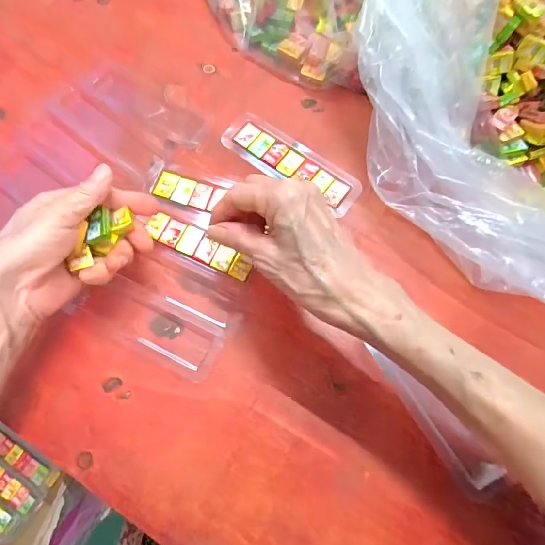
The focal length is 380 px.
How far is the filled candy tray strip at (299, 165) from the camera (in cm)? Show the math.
Endpoints: (228, 127), (353, 203)
Physical size ≈ 13.9 cm
Size in pixels = √((353 − 228)² + (203 − 127)²) = 146 px
Depth = focal length × physical size / size in pixels = 380 × 13.9 / 146 = 36.2 cm
